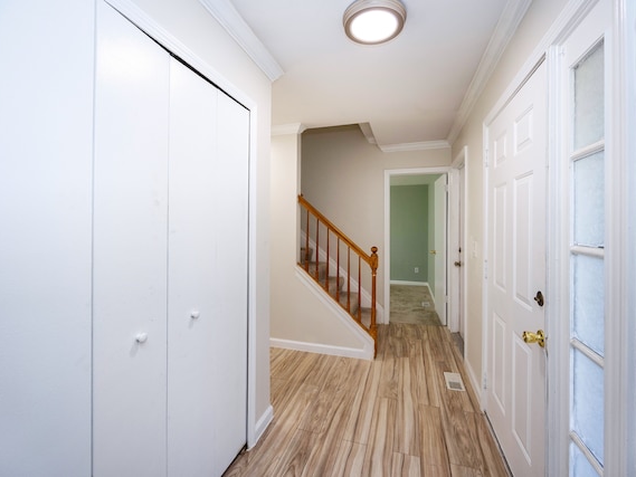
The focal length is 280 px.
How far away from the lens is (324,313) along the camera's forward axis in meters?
2.92

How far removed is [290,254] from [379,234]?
144 centimetres

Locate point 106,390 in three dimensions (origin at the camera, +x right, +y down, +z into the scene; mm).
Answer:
(-658, 474, 871)

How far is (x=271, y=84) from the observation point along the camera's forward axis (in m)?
1.97

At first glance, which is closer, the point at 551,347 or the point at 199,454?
the point at 551,347

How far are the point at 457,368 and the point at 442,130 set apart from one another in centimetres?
247

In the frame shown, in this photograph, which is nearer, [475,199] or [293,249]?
[475,199]

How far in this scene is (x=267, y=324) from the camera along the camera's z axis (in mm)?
1874

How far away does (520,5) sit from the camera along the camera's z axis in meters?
1.30

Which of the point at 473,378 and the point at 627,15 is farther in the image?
the point at 473,378

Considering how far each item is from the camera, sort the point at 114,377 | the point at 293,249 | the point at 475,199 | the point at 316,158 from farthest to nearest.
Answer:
the point at 316,158 → the point at 293,249 → the point at 475,199 → the point at 114,377

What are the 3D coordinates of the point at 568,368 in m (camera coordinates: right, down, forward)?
(0.90, 0.46, 1.00)

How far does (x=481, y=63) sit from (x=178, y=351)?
240cm

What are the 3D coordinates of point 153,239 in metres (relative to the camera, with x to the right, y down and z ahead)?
(-0.60, 0.00, 1.02)

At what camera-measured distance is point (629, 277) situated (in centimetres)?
69

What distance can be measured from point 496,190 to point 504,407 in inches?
49.8

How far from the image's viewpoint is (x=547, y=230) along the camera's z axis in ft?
3.67

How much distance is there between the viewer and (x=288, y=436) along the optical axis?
5.72ft

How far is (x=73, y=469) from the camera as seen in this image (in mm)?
783

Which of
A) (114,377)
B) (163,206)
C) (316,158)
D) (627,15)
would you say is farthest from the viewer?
(316,158)

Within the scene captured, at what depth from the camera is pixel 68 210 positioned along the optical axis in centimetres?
76

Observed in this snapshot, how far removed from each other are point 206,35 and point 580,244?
1.75m

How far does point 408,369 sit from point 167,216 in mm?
2455
